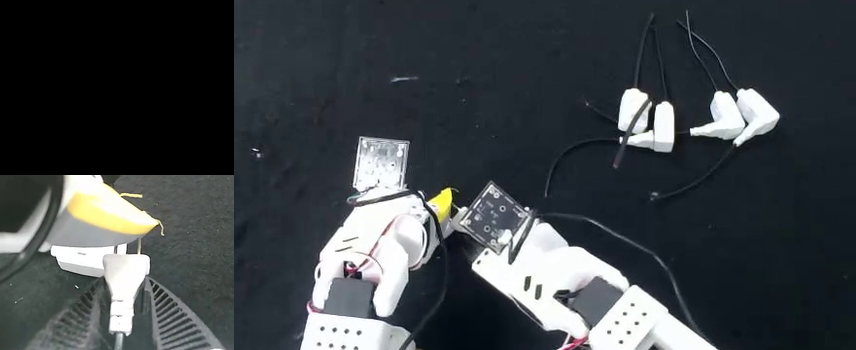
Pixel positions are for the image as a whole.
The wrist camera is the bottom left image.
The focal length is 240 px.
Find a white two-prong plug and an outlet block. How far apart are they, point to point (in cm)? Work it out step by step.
White two-prong plug: pixel (125, 273), depth ≈ 12.0 cm
Outlet block: pixel (82, 259), depth ≈ 17.7 cm
Gap across the image ≈ 3.6 cm
Depth gap = 17.7 - 12.0 = 5.7 cm
Total distance = √(gap across the image² + depth gap²) = √(3.6² + 5.7²) = 6.7 cm
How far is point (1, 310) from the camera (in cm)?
17.4
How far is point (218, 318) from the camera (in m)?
0.191
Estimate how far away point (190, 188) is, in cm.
24.9
